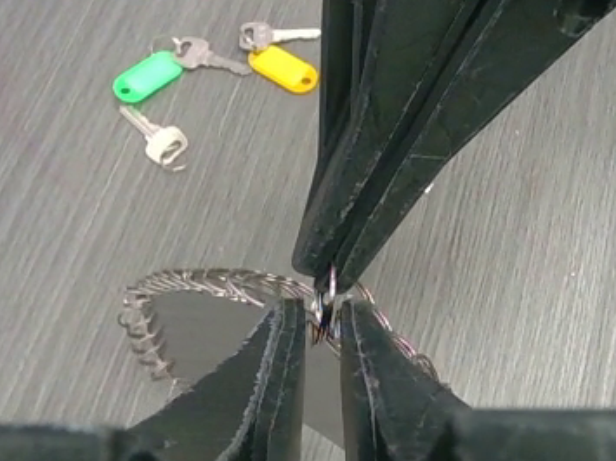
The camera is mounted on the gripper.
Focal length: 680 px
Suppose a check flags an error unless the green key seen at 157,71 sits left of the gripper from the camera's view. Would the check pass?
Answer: Yes.
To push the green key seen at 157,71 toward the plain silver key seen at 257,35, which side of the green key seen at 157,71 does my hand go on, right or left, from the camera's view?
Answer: Left.
